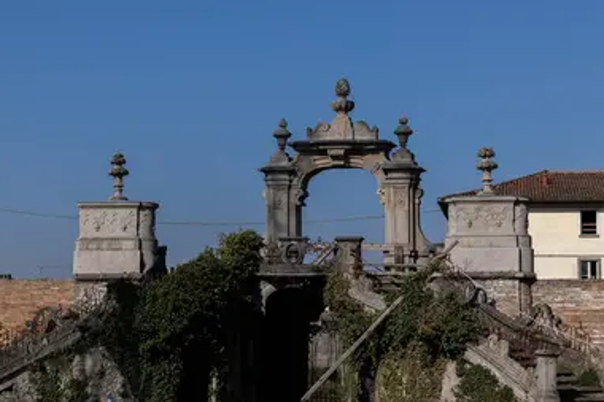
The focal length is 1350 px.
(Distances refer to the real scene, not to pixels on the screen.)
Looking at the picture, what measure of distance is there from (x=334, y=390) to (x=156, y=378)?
5.31m

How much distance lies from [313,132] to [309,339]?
6.43 metres

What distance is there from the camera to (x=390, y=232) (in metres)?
37.1

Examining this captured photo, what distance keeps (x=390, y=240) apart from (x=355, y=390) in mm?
4991

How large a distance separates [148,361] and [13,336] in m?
5.91

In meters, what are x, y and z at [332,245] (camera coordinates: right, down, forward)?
(0.81, 1.17, 35.47)

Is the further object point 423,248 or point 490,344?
point 423,248

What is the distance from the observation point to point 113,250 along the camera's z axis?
36.3 metres

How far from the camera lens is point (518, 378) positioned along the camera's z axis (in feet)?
99.0

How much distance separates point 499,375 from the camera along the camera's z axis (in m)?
30.7

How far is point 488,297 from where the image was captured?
3508 cm

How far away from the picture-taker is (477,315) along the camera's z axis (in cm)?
3180

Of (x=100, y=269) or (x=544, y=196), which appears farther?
(x=544, y=196)

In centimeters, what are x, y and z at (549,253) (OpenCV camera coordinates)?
(949, 202, 5199)

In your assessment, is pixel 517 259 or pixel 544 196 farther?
pixel 544 196

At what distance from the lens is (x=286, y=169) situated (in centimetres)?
3748

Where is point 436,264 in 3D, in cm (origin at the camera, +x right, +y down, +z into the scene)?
(333, 158, 3356)

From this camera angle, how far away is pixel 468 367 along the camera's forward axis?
31223mm

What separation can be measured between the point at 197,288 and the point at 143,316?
1.50 m

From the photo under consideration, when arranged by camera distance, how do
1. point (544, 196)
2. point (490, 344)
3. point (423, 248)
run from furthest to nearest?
point (544, 196) > point (423, 248) > point (490, 344)

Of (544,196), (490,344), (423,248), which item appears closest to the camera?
(490,344)

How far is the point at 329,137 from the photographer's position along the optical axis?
37499 millimetres

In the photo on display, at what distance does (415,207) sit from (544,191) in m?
16.5
